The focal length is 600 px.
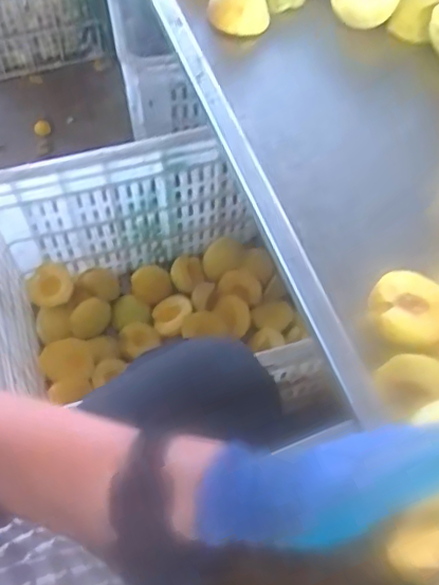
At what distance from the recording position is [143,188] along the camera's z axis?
2.902 feet

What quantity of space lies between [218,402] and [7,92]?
1072mm

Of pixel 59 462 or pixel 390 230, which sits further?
pixel 390 230

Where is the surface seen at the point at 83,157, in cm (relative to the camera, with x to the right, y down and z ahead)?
(-18.3, -17.5, 82.0)

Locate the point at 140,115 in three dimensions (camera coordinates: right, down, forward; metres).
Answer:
(-0.134, -0.287, 1.035)

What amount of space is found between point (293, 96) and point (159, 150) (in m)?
0.216

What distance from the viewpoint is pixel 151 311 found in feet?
3.192

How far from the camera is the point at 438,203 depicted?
0.637 m

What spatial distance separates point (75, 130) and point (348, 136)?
0.749 metres

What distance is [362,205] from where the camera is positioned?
618 mm

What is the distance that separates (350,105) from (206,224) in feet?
1.197

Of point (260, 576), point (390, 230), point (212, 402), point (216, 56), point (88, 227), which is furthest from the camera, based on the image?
point (88, 227)

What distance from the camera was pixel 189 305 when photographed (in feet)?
3.199

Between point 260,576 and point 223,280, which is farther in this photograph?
point 223,280

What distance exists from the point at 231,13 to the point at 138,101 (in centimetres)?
31.6

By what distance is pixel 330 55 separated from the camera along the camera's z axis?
0.744 m

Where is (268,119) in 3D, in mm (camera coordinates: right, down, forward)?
(51, -182, 676)

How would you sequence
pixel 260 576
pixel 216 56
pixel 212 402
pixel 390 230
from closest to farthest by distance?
1. pixel 212 402
2. pixel 260 576
3. pixel 390 230
4. pixel 216 56

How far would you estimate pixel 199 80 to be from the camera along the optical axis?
2.048 feet

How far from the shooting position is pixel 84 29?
1297mm

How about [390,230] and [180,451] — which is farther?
[390,230]

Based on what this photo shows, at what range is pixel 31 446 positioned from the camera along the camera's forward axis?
32.5cm

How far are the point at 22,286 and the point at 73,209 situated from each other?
0.159 m
